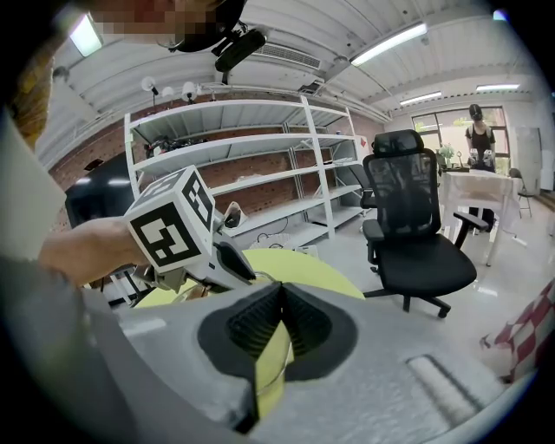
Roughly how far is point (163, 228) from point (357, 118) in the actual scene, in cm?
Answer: 466.1 cm.
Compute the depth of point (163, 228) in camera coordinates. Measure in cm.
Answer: 8.8 cm.
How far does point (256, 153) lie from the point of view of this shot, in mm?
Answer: 1777 mm.
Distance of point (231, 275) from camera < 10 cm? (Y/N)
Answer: N.
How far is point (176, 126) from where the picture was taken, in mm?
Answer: 1030 mm.
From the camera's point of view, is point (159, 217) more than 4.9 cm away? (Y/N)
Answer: Y.
